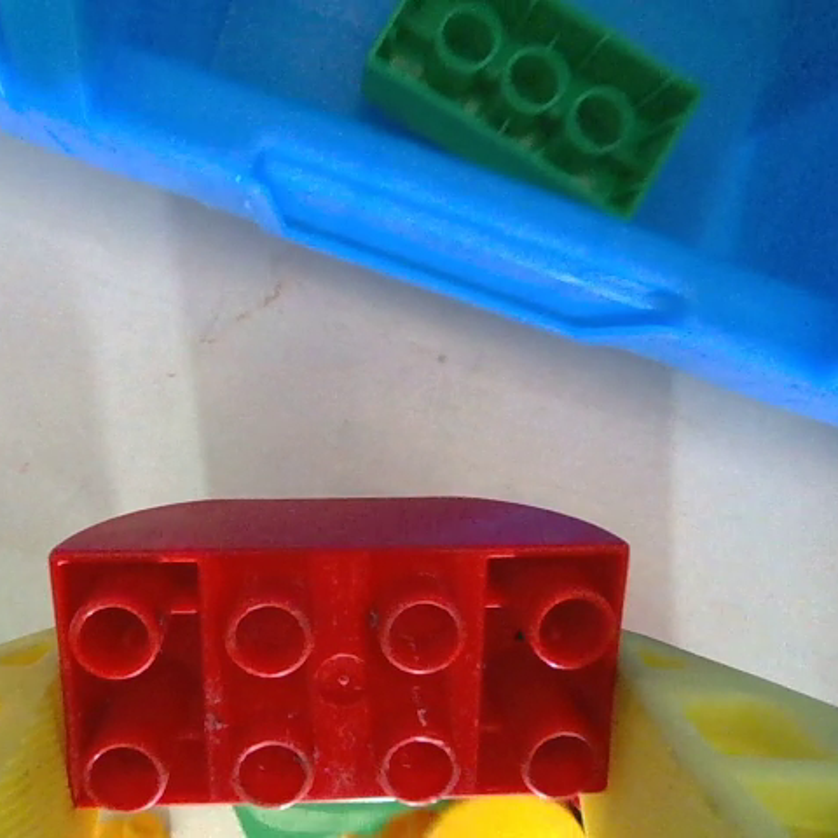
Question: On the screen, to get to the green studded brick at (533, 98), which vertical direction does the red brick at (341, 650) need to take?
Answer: Up.

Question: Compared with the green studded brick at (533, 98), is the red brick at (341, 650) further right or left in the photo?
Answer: Left.

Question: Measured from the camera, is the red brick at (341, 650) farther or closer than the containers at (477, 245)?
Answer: Closer.

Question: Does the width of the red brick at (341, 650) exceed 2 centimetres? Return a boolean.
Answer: True

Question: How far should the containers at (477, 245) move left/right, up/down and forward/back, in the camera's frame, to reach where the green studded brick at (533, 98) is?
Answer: Right by 1.8 centimetres, up by 3.8 centimetres, forward by 2.9 centimetres.

